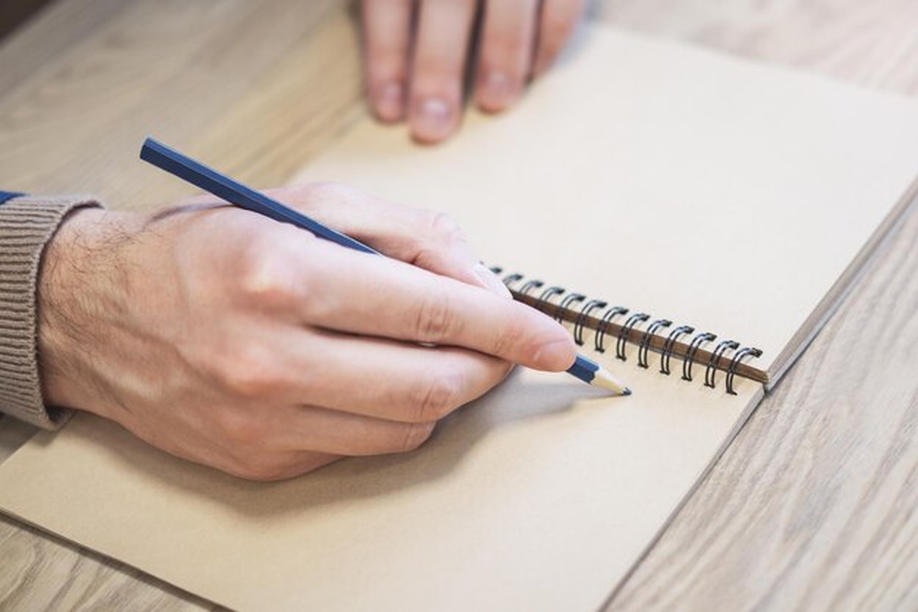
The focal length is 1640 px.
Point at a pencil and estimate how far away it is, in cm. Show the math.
Location: (313, 226)
Edge pixels: (145, 147), (629, 394)
Span in the image = √((629 - 145)² + (394 - 147)²) = 543 px
Real span ≈ 16.8 cm
Distance from the camera = focal length × real span / span in the image = 1640 × 16.8 / 543 = 50.7 cm
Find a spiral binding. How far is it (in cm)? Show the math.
Location: (629, 326)
Edge pixels: (491, 270), (738, 370)
Span in the image = √((738 - 491)² + (370 - 270)²) = 266 px
Real span ≈ 8.6 cm
Distance from the camera = focal length × real span / span in the image = 1640 × 8.6 / 266 = 53.0 cm
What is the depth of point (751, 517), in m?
0.48
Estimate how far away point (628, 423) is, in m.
0.50
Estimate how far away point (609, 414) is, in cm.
50.5
